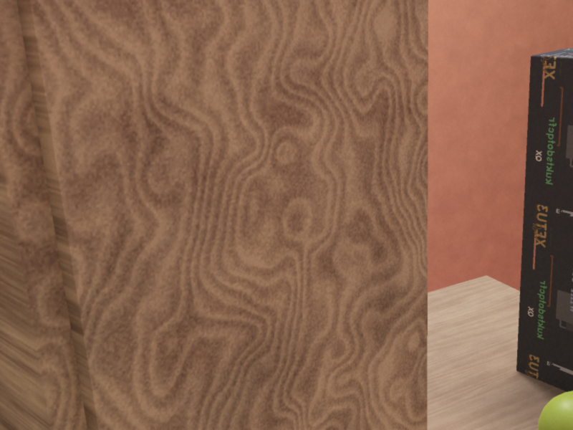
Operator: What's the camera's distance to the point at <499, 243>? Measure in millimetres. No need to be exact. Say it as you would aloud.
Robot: Two thousand two hundred millimetres
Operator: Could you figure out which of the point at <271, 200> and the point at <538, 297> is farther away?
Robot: The point at <538, 297>
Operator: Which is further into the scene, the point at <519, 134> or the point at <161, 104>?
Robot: The point at <519, 134>
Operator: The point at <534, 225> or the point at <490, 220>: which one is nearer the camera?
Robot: The point at <534, 225>
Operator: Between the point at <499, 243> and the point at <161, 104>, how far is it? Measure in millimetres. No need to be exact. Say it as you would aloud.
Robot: Two thousand forty-seven millimetres
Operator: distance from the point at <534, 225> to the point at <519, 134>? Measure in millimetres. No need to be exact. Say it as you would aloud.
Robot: One thousand five hundred fifty-seven millimetres
